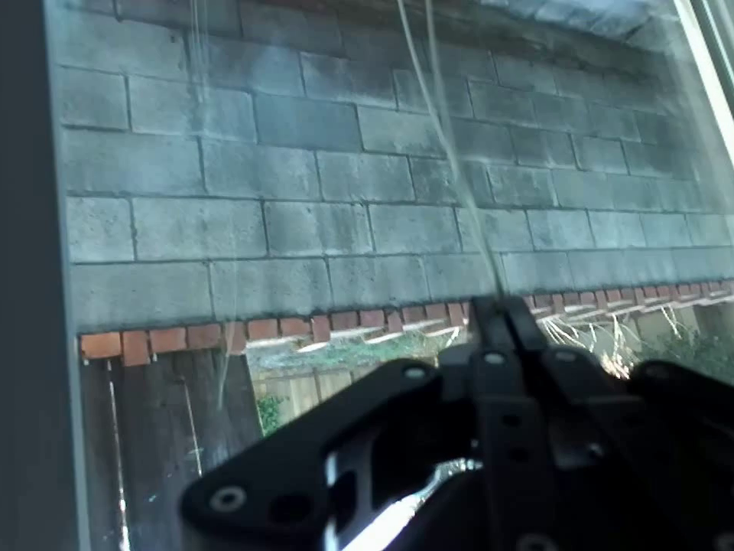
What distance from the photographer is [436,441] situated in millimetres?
123

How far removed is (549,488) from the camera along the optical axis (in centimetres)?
7.9

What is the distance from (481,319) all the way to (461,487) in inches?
2.68

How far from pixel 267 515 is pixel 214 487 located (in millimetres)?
10

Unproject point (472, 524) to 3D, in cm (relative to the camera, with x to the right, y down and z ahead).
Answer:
(1.5, 3.7, 8.2)

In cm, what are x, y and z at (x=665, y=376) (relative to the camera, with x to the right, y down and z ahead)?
(6.3, 2.1, 11.6)

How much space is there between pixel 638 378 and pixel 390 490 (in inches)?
2.32

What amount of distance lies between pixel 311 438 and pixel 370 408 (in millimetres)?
14

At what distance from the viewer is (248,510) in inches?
3.33

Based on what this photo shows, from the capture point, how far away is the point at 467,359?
0.13 metres

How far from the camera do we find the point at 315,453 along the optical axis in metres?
0.10

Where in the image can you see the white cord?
[481,235]

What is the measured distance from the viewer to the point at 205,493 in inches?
3.46

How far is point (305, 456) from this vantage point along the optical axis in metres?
0.10

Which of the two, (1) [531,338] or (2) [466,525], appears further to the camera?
(1) [531,338]

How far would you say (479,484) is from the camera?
85mm

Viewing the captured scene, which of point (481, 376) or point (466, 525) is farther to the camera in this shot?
point (481, 376)
